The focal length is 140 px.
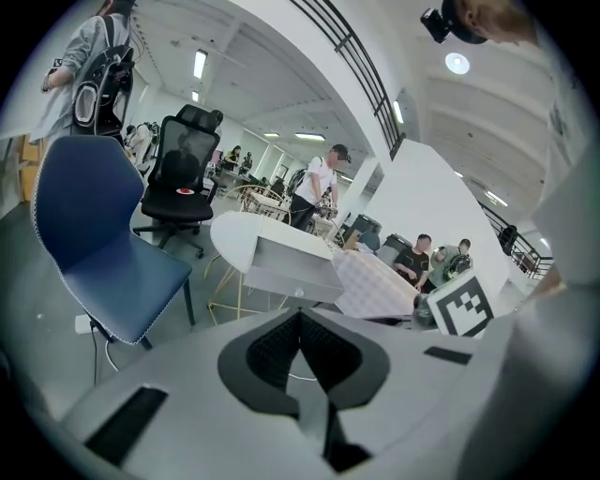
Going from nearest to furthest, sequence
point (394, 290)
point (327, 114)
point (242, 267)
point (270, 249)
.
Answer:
point (242, 267), point (270, 249), point (394, 290), point (327, 114)

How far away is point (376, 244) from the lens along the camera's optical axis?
2460mm

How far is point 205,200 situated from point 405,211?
12.845 ft

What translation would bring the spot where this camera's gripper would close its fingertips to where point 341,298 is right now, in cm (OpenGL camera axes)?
(29.2, -36.6, -83.5)

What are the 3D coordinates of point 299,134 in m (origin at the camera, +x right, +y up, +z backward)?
(-0.003, 2.963, -3.433)

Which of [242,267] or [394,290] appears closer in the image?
[242,267]

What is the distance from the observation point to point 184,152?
84.5 centimetres

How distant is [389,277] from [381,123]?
3385 mm

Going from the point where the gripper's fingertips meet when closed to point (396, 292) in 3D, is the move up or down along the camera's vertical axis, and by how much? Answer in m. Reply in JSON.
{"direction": "down", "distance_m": 0.260}

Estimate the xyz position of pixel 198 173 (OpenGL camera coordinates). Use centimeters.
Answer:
(-87.6, 57.3, -100.7)

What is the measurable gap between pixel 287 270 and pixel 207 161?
1254 mm

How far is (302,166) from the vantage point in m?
4.88

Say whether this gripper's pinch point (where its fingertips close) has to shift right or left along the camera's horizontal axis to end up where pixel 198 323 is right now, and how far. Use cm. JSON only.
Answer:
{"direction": "left", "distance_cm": 59.1}

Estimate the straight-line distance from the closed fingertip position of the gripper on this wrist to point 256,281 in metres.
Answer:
0.20

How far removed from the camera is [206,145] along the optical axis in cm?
95.2

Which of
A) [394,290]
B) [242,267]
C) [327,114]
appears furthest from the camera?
[327,114]

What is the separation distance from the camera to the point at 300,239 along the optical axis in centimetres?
46.0

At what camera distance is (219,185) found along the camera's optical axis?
3.042 feet

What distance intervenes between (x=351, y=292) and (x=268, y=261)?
73.8 centimetres

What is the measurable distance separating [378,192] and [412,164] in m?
1.24

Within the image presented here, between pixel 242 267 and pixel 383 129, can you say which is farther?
pixel 383 129

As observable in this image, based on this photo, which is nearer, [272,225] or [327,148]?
[272,225]

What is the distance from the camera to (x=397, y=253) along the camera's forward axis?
205.7 centimetres

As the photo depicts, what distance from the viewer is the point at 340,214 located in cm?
312.3

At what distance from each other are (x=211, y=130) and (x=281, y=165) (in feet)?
15.72

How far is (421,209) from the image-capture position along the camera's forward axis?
274.9cm

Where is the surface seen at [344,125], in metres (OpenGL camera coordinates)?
(0.955, 2.450, -2.453)
